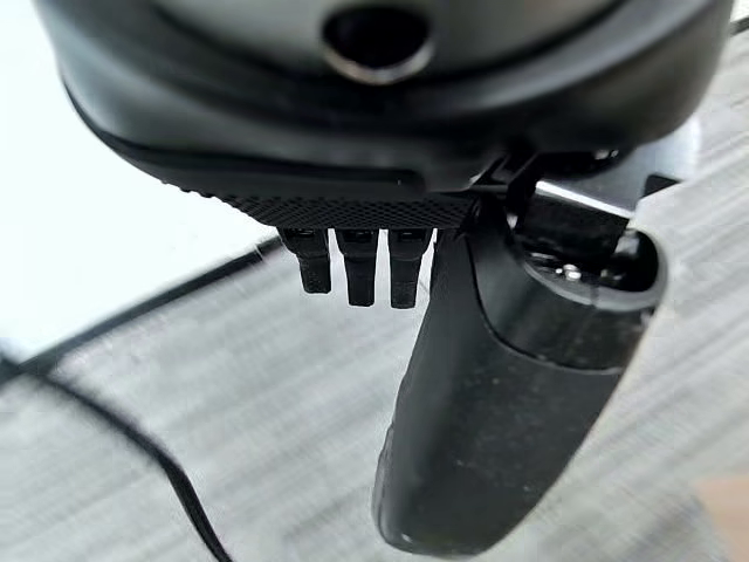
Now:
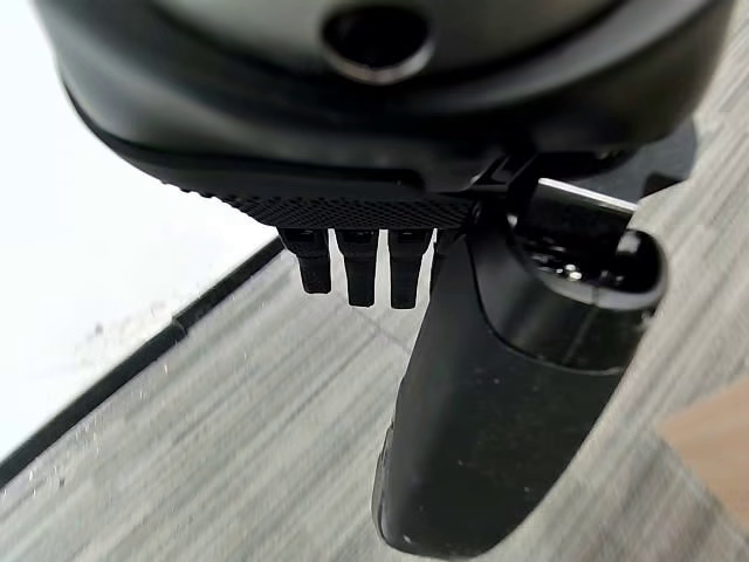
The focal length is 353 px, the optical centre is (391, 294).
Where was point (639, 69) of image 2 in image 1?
on the gripper
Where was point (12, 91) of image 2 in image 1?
out of view
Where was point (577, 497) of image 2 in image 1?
[593, 524]
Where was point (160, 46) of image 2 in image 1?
on the gripper
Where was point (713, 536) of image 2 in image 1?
out of view
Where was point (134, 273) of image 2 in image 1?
hidden
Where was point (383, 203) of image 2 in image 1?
on the gripper
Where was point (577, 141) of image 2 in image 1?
on the gripper
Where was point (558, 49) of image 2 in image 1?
on the gripper
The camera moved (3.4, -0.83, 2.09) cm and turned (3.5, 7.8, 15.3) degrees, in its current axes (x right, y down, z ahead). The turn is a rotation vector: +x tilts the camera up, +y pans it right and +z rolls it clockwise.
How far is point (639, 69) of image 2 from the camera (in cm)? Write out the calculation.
Same point in image 1: it moves with the camera, so can't triangulate
Depth by eye ≈ 4.4 cm
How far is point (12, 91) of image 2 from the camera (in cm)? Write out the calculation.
Same point in image 1: out of view, so can't triangulate
Depth by eye ≈ 43.7 cm
